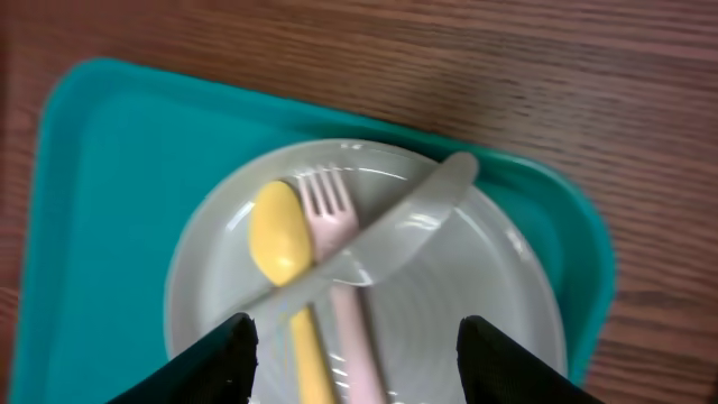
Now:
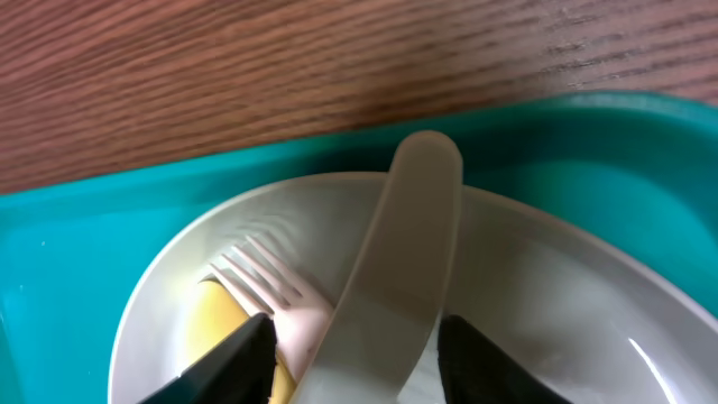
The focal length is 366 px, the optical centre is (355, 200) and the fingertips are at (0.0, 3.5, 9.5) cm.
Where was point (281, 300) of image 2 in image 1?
[331, 208]
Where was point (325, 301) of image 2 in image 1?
[357, 217]
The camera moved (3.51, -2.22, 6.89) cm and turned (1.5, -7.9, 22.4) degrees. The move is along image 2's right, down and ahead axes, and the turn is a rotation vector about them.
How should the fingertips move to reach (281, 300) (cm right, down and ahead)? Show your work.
Same point in image 1: (331, 208)
Lens distortion: small
With the camera's turn undone = (331, 208) rotated by (-1.5, 7.9, -22.4) degrees = (387, 216)
Shift in x = 387 - 281 = 106 px
Pixels from centre = 387 - 355 = 32 px
Depth = (focal length · move right - pixels from centre · move ahead) / shift = (366 · 3.51 - 32 · 6.89) / 106 = (1284.66 - 220.48) / 106 = 1064.18 / 106 = 10.0 cm
Right of the camera = (x - centre x) · depth / focal length = (281 - 355) · 10.0 / 366 = -2.0 cm
Down from the camera = (y - centre y) · depth / focal length = (300 - 200) · 10.0 / 366 = 2.7 cm
Offset = (right, down, depth) - fingertips = (-2.0, 2.7, 10.0) - (0.0, 3.5, 9.5) = (-2.0, -0.8, 0.5) cm
Would closing now pinch that exact spot? maybe
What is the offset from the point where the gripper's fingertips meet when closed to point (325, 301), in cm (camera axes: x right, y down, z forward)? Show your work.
Same point in image 1: (357, 217)
Lens distortion: small
With the camera's turn undone = (357, 217) rotated by (-1.5, 7.9, -22.4) degrees = (415, 215)
Shift in x = 415 - 325 = 90 px
Pixels from centre = 415 - 355 = 60 px
Depth = (focal length · move right - pixels from centre · move ahead) / shift = (366 · 3.51 - 60 · 6.89) / 90 = (1284.66 - 413.4) / 90 = 871.26 / 90 = 9.7 cm
Right of the camera = (x - centre x) · depth / focal length = (325 - 355) · 9.7 / 366 = -0.8 cm
Down from the camera = (y - centre y) · depth / focal length = (301 - 200) · 9.7 / 366 = 2.7 cm
Offset = (right, down, depth) - fingertips = (-0.8, 2.7, 9.7) - (0.0, 3.5, 9.5) = (-0.8, -0.8, 0.2) cm
Would closing now pinch that exact spot? yes
